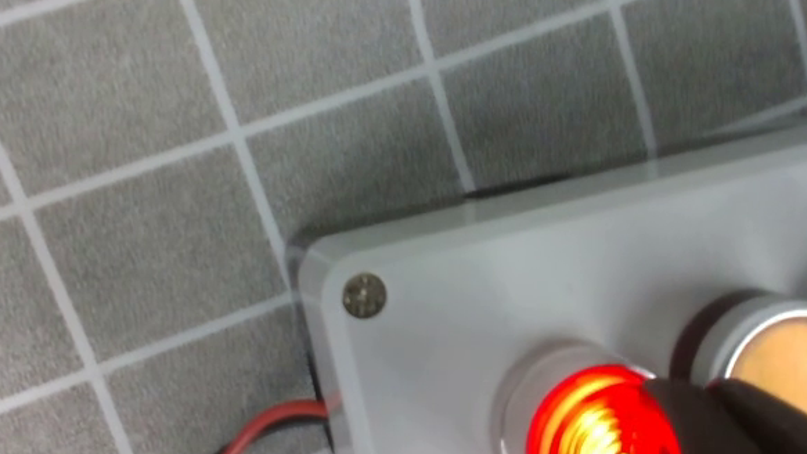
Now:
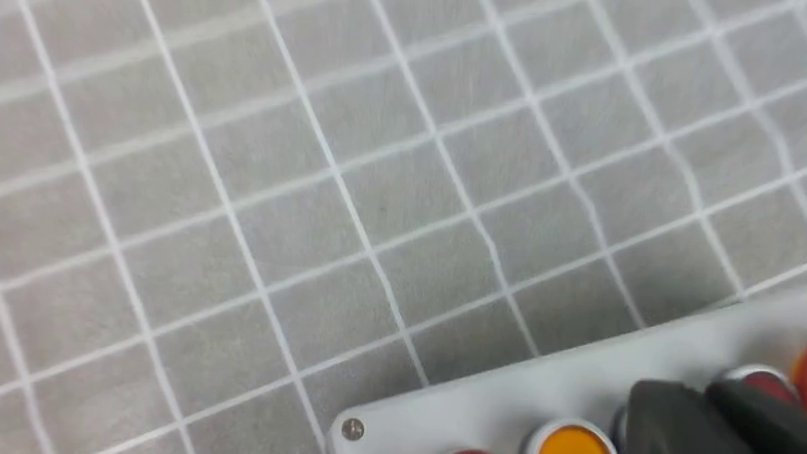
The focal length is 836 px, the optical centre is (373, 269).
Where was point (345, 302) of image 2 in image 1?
[329, 1]
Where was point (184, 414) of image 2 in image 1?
[29, 191]
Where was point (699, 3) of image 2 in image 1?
out of view
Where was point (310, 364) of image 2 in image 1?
[263, 114]
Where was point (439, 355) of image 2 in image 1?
[486, 110]
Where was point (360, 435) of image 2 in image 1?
[378, 307]
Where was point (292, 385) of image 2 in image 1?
[230, 150]
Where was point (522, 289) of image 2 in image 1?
[638, 1]
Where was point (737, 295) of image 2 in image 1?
out of view
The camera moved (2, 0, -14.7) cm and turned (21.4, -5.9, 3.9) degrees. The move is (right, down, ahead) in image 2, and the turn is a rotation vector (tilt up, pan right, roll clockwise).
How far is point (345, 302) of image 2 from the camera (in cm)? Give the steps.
Match in image 1: (329, 1)
Lens distortion: small
Corrected for the turn = (329, 1) rotated by (-21.4, 5.9, -3.9) degrees = (409, 323)
Shift in x = 409 - 345 = 64 px
Pixels from centre = 409 - 373 = 36 px
Depth = (focal length * move right - pixels from centre * move ahead) / shift = (836 * 2 - 36 * (-14.7)) / 64 = (1672 - (-529.2)) / 64 = 2201.2 / 64 = 34.4 cm
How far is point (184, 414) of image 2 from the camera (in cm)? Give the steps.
Match in image 1: (29, 191)
Lens distortion: small
Corrected for the turn = (29, 191) rotated by (-21.4, 5.9, -3.9) degrees = (121, 528)
Shift in y = 528 - 414 = 114 px
Pixels from centre = 528 - 269 = 259 px
Depth = (focal length * move down - pixels from centre * move ahead) / shift = (836 * 0 - 259 * (-14.7)) / 114 = (0 - (-3807.3)) / 114 = 3807.3 / 114 = 33.4 cm
